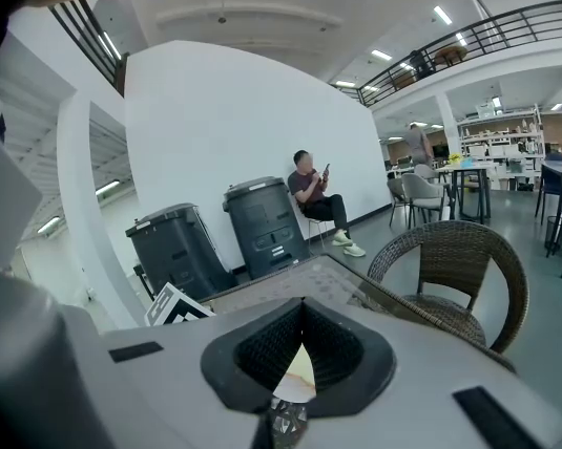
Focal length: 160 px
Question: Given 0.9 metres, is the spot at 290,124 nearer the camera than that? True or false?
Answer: False.

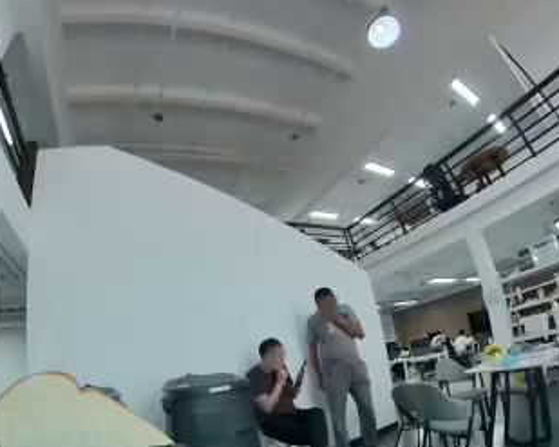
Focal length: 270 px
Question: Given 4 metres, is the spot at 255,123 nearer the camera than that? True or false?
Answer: False.

